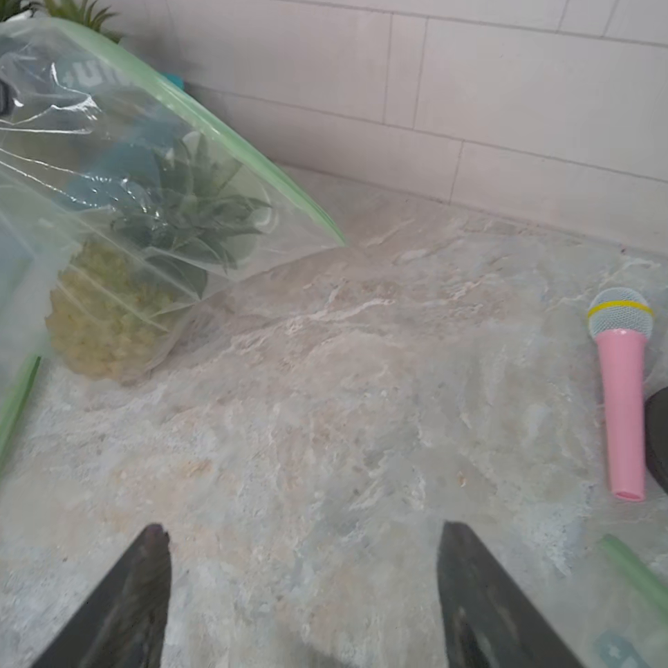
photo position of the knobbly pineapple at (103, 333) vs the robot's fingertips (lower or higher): higher
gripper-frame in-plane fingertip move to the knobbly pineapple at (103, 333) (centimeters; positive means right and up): (-17.5, -13.2)
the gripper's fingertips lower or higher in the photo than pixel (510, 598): higher
